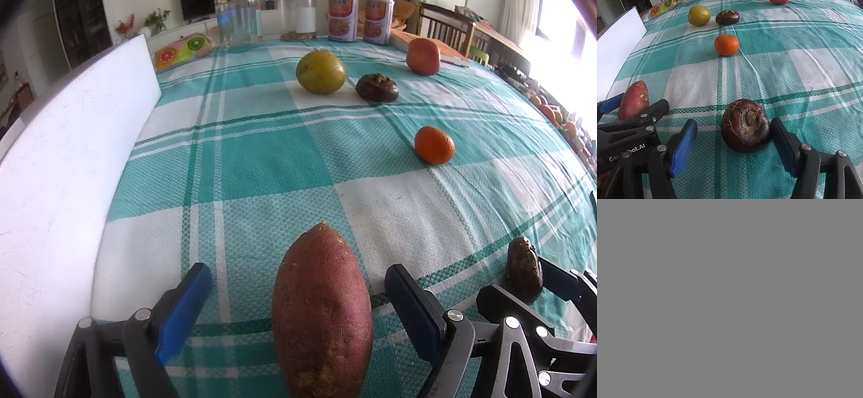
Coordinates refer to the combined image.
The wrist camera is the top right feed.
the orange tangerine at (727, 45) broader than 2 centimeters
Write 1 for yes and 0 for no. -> 1
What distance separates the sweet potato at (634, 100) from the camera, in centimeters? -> 12.5 centimeters or so.
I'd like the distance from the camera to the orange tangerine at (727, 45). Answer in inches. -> The camera is 6.7 inches from the orange tangerine at (727, 45).
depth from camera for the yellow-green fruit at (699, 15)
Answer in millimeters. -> Depth: 239 millimeters.
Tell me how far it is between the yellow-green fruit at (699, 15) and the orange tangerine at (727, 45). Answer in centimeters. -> Straight line: 12.8 centimeters.
